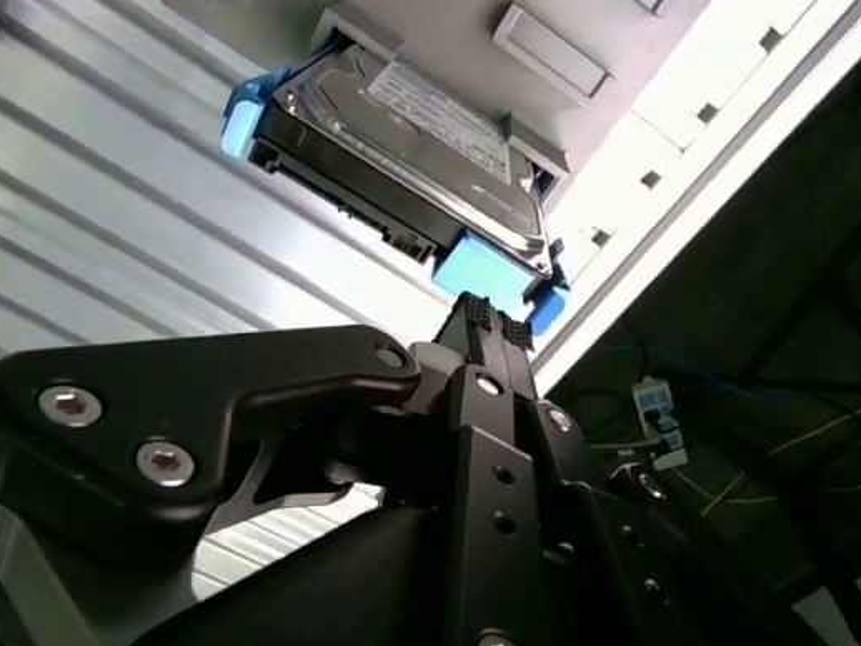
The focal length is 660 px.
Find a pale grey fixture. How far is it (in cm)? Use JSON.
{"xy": [578, 60], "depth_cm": 29.9}
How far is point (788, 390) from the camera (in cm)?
120.9
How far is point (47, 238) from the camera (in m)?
0.379
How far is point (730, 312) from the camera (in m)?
1.257
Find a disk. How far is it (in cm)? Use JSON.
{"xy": [393, 144], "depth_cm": 20.5}
